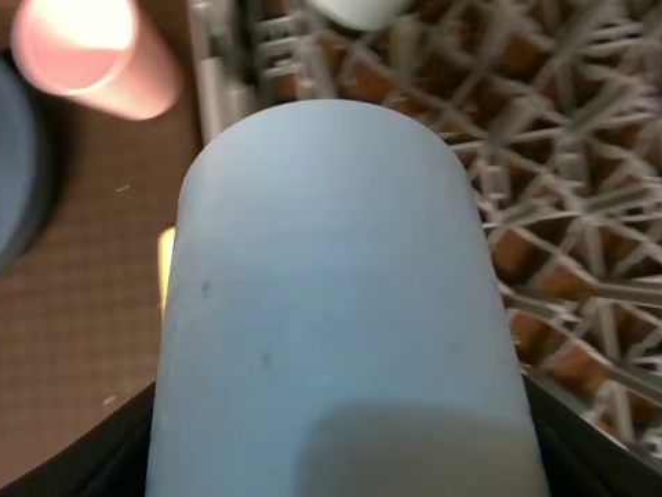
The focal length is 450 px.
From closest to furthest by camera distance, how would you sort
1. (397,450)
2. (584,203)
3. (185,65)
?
(397,450) → (584,203) → (185,65)

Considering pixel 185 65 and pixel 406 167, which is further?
pixel 185 65

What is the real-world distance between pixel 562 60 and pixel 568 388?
0.713 feet

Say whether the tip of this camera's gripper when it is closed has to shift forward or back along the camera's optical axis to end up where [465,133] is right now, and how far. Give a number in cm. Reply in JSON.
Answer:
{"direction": "forward", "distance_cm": 20.9}

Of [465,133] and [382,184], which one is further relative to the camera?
[465,133]

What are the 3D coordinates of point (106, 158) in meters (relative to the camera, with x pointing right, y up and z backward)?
(-0.176, 0.071, -0.348)

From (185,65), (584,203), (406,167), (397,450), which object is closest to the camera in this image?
(397,450)

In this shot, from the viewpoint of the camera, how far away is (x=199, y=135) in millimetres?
338

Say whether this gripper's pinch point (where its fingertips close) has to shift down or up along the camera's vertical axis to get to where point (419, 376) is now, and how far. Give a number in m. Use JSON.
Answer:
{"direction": "up", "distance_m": 0.017}

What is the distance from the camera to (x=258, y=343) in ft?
0.212

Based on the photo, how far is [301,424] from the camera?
58mm

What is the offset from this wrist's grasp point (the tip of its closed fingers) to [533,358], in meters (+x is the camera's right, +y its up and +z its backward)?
(0.138, -0.040, -0.209)

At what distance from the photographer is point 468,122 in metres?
0.302

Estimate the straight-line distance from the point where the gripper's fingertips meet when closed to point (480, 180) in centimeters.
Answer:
24.0

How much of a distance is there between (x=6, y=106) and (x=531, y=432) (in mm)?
438

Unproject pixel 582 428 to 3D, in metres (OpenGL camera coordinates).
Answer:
(0.038, -0.027, -0.068)

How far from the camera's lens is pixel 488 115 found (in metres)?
0.300

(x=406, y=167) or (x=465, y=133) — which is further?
(x=465, y=133)

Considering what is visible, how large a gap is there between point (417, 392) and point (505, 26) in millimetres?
309

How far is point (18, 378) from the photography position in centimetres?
35.2

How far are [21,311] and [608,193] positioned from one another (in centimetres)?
44.0

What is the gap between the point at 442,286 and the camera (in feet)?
0.237

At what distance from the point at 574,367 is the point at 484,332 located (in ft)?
0.884

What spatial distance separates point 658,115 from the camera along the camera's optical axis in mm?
278

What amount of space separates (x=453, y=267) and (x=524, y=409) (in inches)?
1.02

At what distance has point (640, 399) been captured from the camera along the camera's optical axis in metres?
0.278

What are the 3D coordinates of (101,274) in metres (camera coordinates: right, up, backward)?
(-0.178, -0.020, -0.345)
